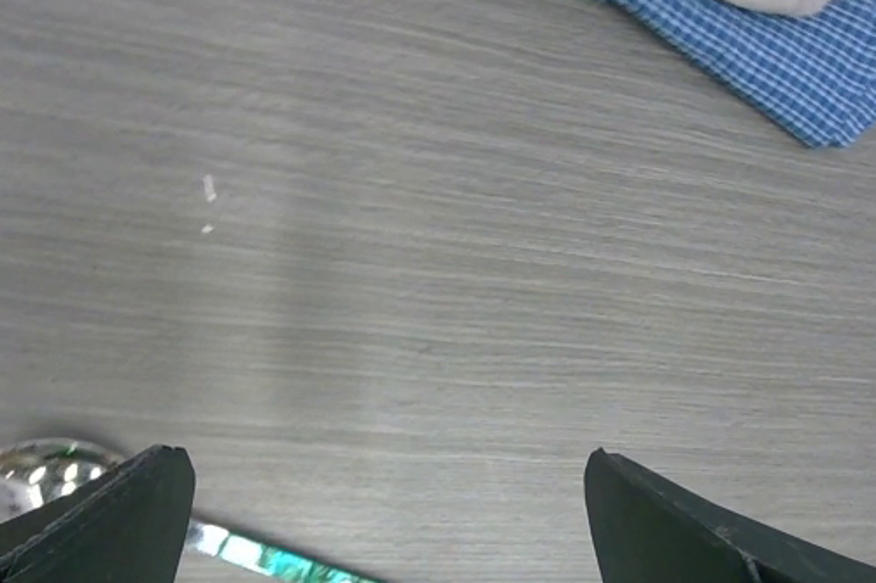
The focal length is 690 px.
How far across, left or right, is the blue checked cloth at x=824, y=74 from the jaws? right 22.4 cm
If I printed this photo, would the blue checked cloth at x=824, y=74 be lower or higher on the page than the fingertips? higher
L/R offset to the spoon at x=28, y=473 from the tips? left 14.2 cm
